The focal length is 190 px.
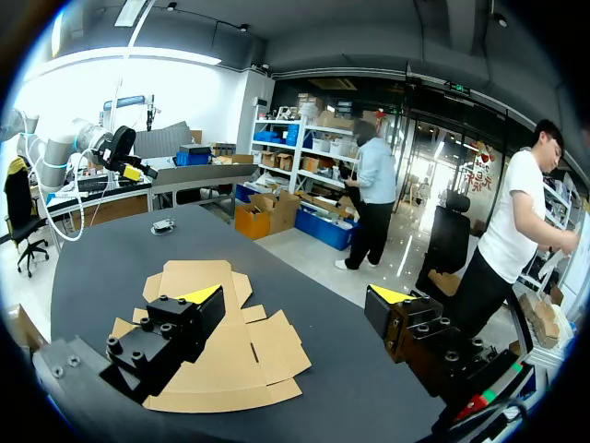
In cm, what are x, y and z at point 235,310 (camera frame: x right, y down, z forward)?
(-12.9, 18.6, 36.3)

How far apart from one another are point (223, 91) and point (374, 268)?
390.7cm

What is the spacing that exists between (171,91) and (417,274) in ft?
14.849

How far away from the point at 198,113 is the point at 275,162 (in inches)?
68.59

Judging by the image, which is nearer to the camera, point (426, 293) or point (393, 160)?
point (426, 293)

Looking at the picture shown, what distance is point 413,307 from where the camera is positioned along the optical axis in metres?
0.068

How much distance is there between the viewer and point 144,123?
6.629 feet

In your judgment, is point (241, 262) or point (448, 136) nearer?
point (241, 262)

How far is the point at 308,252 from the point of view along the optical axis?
2.101 meters

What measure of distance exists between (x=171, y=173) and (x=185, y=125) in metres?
1.720

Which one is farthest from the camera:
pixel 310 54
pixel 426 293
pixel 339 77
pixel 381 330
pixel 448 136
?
pixel 448 136

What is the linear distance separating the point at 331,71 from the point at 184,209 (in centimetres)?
323.7

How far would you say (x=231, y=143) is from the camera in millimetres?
3409

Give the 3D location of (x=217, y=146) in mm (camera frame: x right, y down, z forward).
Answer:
(-1419, -1336, 3052)

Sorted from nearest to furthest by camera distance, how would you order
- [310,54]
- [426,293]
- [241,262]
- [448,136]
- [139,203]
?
1. [241,262]
2. [426,293]
3. [139,203]
4. [310,54]
5. [448,136]

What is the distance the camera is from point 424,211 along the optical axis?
418.7 cm

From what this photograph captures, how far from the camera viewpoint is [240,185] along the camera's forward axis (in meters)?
3.070

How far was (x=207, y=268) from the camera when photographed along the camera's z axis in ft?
1.540

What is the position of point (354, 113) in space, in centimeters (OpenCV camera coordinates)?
(74.7, -141.8, 217.6)

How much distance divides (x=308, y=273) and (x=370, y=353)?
1.463 meters

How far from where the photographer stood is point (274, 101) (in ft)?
11.998

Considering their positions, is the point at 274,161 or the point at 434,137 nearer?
the point at 274,161

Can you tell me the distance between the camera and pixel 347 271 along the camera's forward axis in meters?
1.859
